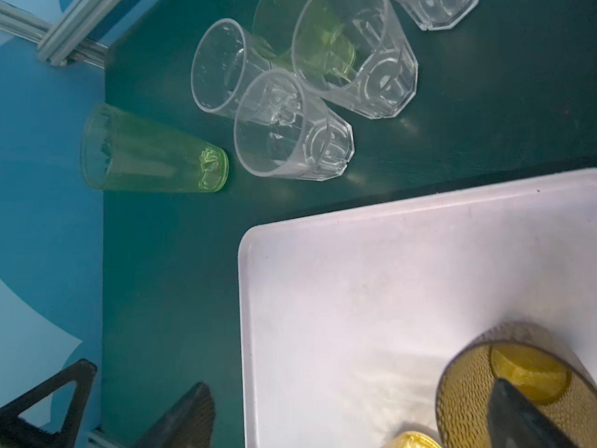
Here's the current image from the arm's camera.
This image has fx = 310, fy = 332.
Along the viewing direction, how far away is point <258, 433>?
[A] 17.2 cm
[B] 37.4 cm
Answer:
B
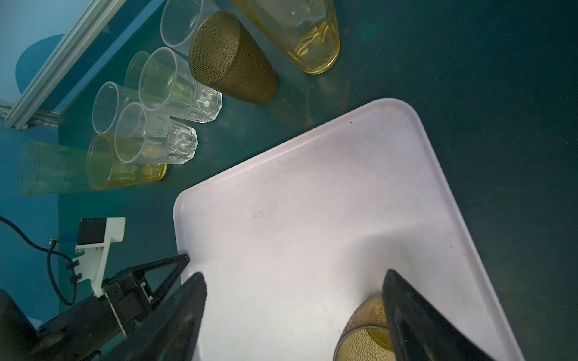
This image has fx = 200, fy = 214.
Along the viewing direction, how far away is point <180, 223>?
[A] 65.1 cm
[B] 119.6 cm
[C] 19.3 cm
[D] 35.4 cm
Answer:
D
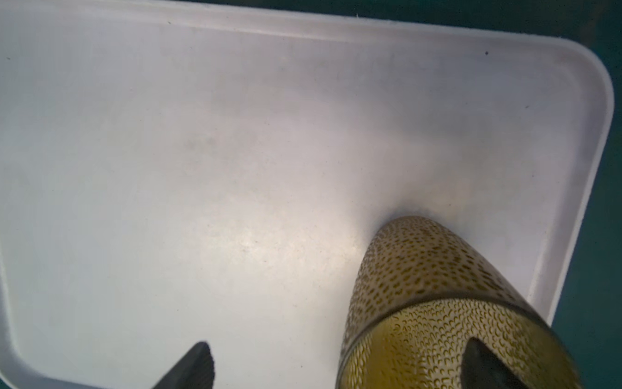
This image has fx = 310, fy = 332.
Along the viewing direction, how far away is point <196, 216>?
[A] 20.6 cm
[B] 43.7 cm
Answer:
A
